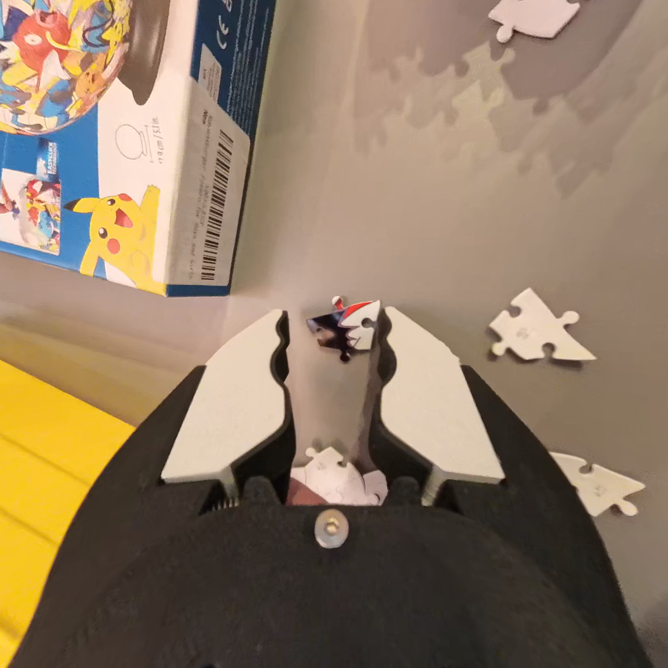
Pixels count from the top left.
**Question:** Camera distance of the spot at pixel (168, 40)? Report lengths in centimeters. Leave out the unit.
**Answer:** 10.2

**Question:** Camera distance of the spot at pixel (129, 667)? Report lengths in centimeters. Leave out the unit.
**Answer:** 3.6

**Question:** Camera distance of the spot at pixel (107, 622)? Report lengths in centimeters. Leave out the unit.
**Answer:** 3.9

